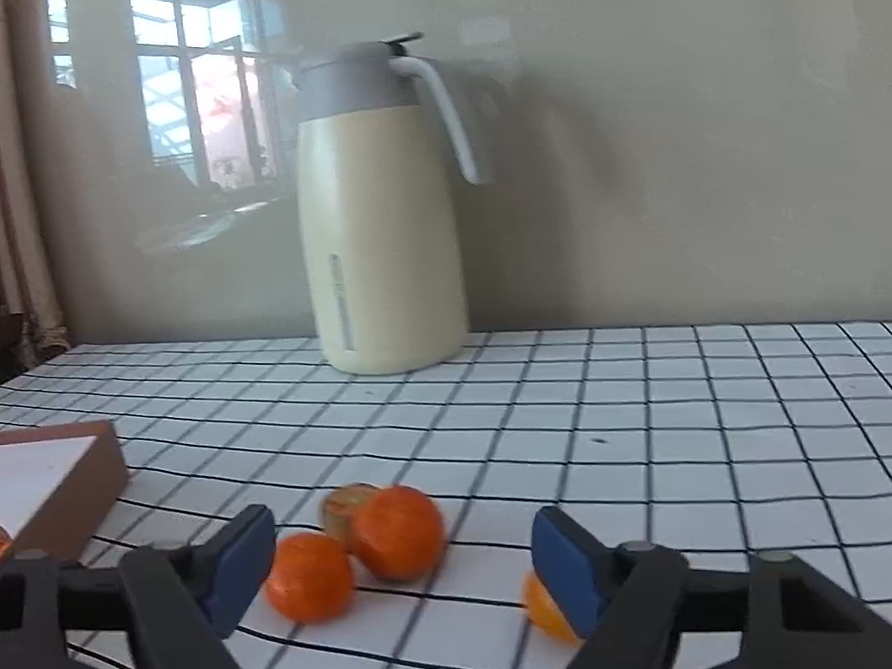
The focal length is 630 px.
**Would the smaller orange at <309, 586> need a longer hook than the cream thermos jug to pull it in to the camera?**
no

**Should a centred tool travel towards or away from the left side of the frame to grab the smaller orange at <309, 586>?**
towards

